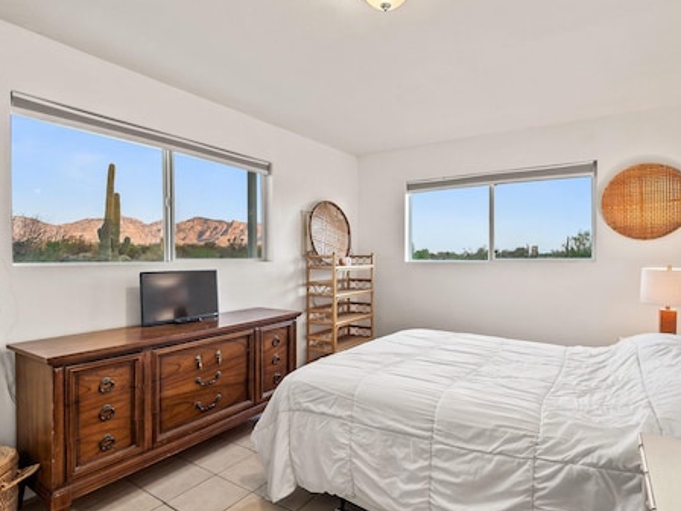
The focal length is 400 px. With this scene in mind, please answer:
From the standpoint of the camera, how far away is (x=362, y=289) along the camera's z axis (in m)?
4.20

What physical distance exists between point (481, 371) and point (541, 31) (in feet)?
5.87

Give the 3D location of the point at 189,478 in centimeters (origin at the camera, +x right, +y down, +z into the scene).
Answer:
(-87, 129, 233)

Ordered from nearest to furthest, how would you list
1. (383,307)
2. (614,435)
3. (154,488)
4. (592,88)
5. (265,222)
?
1. (614,435)
2. (154,488)
3. (592,88)
4. (265,222)
5. (383,307)

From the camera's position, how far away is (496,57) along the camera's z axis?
2269 millimetres

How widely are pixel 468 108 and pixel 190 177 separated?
7.31 ft

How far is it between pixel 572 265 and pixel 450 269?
3.59 ft

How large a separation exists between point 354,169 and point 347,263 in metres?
1.31

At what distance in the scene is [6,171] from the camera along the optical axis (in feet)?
6.94

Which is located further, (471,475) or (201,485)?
(201,485)

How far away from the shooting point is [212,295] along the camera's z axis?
2.90 metres

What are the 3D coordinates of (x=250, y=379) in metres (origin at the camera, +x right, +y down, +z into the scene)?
(-0.62, 0.86, 2.76)

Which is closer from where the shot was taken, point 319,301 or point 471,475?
point 471,475

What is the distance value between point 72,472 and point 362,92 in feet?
9.01

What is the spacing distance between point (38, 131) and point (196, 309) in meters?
1.37

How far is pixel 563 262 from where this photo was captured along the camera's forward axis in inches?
135

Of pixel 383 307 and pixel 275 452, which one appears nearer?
pixel 275 452

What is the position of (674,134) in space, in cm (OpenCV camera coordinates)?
(262, -94, 298)

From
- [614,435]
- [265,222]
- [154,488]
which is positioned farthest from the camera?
[265,222]

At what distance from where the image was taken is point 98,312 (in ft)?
7.96

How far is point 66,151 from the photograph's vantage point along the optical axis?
2.38 m

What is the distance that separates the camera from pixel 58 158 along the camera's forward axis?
7.73 ft

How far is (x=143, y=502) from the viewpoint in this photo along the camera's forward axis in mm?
2114
